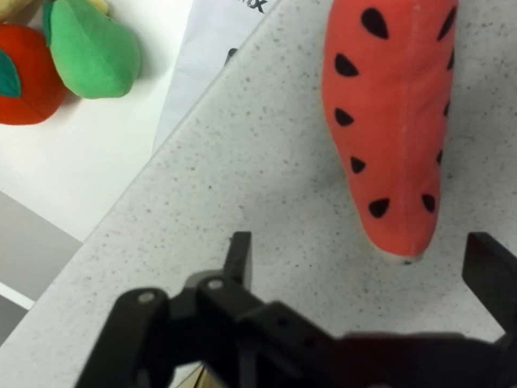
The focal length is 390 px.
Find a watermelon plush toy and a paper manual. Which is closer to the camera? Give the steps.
Watermelon plush toy: pixel (387, 80), depth ≈ 14.1 cm
Paper manual: pixel (224, 19), depth ≈ 32.4 cm
Comparison: 14.1 < 32.4
Answer: watermelon plush toy
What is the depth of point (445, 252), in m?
0.234
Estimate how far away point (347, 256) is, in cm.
23.8
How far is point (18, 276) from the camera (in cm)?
36.1
